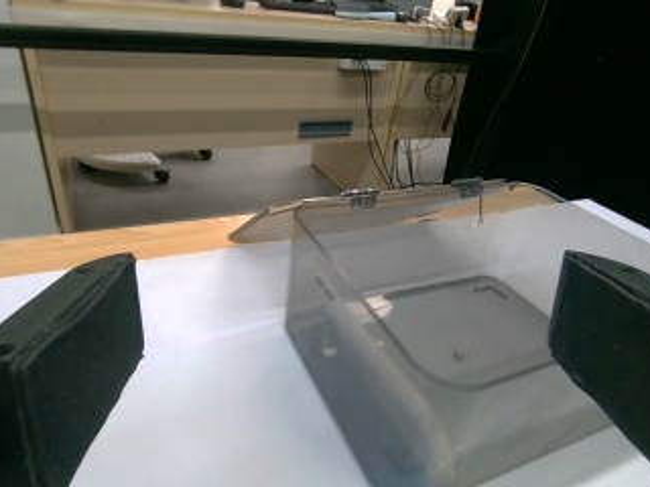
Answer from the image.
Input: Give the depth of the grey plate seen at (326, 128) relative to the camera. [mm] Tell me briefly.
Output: The depth of the grey plate seen at (326, 128) is 1578mm.
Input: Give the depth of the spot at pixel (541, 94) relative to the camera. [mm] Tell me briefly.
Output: The depth of the spot at pixel (541, 94) is 1381mm.
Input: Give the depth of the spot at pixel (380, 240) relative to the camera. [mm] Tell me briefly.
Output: The depth of the spot at pixel (380, 240) is 359mm.
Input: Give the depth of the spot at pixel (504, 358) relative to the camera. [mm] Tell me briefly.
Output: The depth of the spot at pixel (504, 358) is 341mm.
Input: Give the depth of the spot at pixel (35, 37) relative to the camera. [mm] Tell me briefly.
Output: The depth of the spot at pixel (35, 37) is 823mm.
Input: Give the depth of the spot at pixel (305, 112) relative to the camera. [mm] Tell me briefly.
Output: The depth of the spot at pixel (305, 112) is 1514mm.
